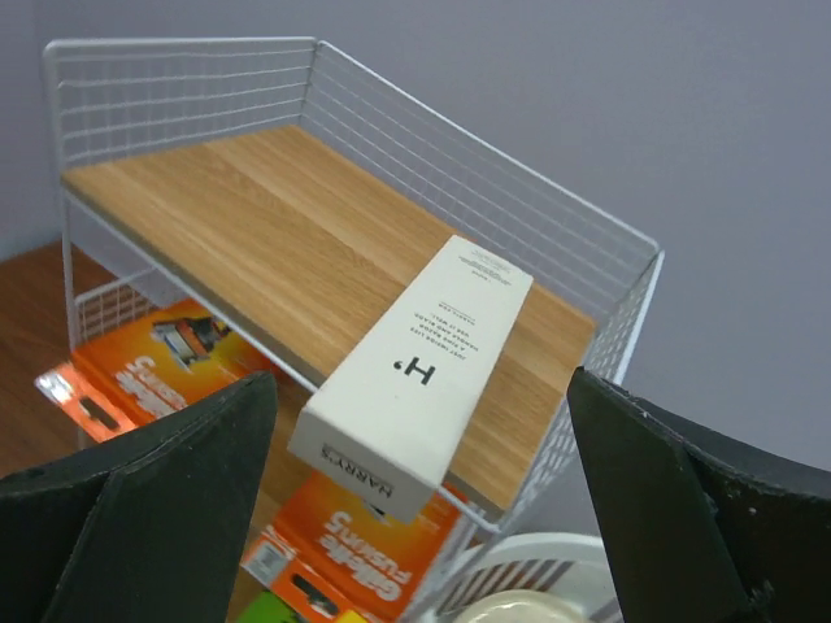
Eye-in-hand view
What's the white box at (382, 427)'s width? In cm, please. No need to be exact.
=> roughly 5 centimeters
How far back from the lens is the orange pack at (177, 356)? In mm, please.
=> roughly 389 millimeters
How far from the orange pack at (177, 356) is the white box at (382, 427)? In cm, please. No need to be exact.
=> roughly 27 centimeters
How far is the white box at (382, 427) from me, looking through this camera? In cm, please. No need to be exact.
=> roughly 19 centimeters
